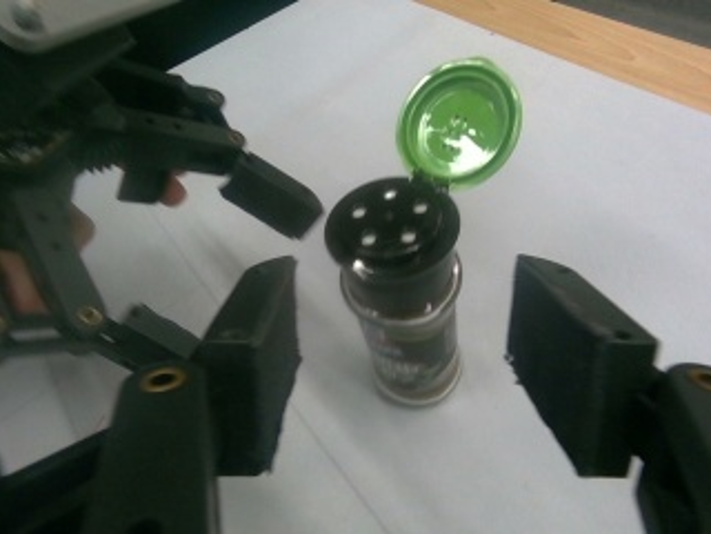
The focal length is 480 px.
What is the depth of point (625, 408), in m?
0.07
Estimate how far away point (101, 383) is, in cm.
25.1
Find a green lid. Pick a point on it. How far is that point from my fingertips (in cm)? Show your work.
Where the fingertips would meet: at (399, 294), depth ≈ 11.2 cm
Green lid: at (461, 112), depth ≈ 15.7 cm
Ahead = object depth - fingertip depth = 15.7 - 11.2 = 4.5 cm
Right of the fingertips ≈ 2.4 cm
Down from the fingertips ≈ -5.7 cm
Straight-line distance = sqrt(ahead^2 + right^2 + down^2) = sqrt(4.5^2 + 2.4^2 + (-5.7)^2) = 7.6 cm
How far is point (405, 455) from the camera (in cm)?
20.5
